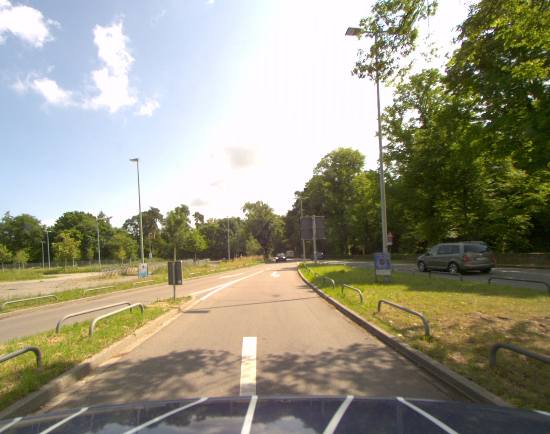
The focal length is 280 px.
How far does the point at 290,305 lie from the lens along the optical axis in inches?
343

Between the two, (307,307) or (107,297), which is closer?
(307,307)

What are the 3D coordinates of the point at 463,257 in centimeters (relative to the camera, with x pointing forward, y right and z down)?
(1435, 911, 203)

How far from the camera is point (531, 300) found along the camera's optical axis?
7335 millimetres

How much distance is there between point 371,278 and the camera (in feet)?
42.5

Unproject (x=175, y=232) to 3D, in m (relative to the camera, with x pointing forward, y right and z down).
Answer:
(27.24, -9.93, 1.55)

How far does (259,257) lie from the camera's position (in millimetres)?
53174

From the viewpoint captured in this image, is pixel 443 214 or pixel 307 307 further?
pixel 443 214

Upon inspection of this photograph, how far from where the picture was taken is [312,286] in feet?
41.5

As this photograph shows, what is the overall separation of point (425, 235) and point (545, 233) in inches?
557

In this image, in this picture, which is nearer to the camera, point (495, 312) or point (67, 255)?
point (495, 312)

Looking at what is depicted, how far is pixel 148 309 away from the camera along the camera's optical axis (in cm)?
749

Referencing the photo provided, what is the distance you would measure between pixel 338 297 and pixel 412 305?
2.23 meters

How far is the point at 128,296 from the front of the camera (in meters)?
11.9

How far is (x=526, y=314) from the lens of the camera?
5822 millimetres

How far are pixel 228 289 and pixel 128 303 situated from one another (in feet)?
14.4

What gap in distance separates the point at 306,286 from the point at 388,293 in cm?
505

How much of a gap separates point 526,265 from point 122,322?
24251mm

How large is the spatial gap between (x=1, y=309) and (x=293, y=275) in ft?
51.2

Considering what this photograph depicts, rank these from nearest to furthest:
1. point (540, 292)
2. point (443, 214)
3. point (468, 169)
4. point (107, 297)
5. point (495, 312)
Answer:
point (495, 312)
point (540, 292)
point (107, 297)
point (468, 169)
point (443, 214)

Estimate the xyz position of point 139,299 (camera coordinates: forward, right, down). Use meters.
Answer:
(11.12, -5.71, 3.42)

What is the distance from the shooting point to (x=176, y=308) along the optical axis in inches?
305

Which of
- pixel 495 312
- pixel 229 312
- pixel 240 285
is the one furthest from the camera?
pixel 240 285
